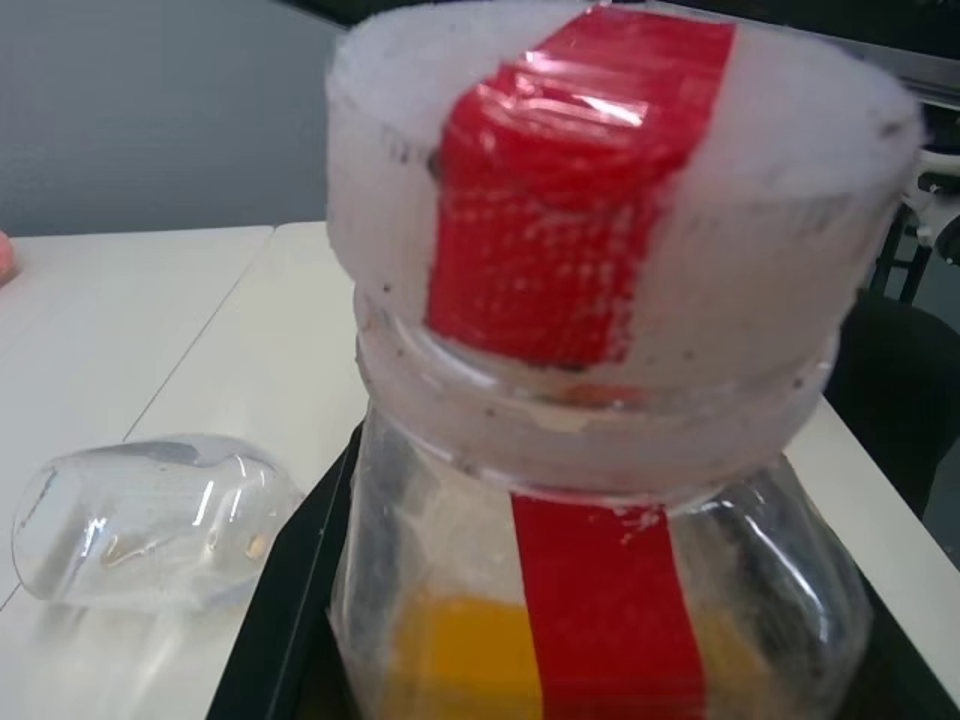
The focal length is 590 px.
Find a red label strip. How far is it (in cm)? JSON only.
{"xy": [561, 150], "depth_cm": 11.3}
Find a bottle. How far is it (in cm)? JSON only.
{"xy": [608, 216], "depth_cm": 11.2}
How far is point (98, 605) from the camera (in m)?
0.237
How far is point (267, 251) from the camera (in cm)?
52.8
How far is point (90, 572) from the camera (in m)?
0.239
